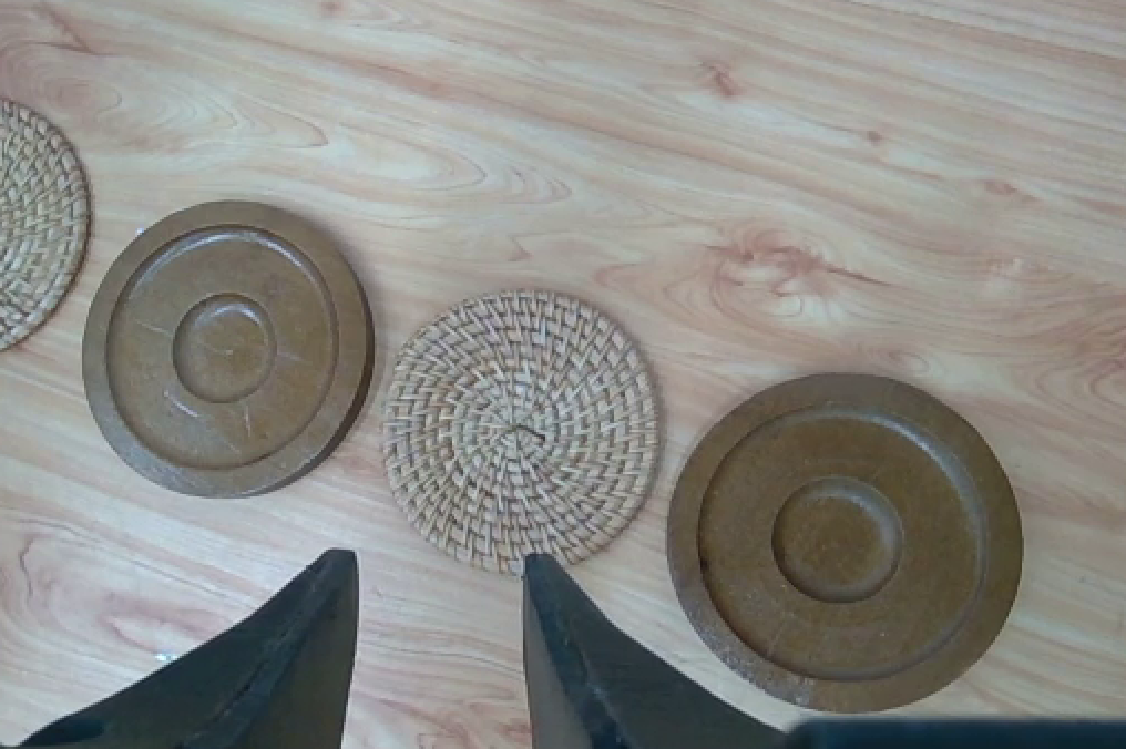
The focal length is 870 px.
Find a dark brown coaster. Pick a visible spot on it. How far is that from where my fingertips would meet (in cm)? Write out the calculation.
Where the fingertips would meet: pixel (437, 575), depth ~ 14.9 cm
Dark brown coaster: pixel (847, 528), depth ~ 28.1 cm
Forward = object depth - fingertip depth = 28.1 - 14.9 = 13.2 cm
Right of the fingertips ~ 12.8 cm
Down from the fingertips ~ 0.2 cm
Total distance = sqrt(forward**2 + right**2 + down**2) = sqrt(13.2**2 + 12.8**2 + 0.2**2) = 18.4 cm
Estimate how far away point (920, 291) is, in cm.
29.0
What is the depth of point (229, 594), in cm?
31.6
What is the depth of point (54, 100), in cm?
34.4
